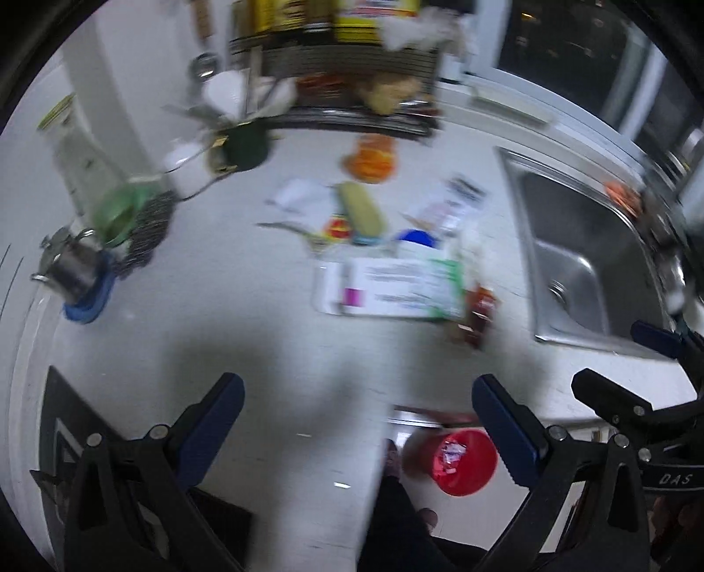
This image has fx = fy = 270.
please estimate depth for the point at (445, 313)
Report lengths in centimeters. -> Depth: 22.8cm.
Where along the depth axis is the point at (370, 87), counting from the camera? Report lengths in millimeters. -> 349mm or so.
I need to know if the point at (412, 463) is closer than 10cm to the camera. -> No.
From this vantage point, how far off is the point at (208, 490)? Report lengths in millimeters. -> It's about 176mm away.
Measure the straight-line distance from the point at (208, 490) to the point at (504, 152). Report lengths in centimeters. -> 64.3cm or so.
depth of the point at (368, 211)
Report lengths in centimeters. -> About 27.8cm from the camera.
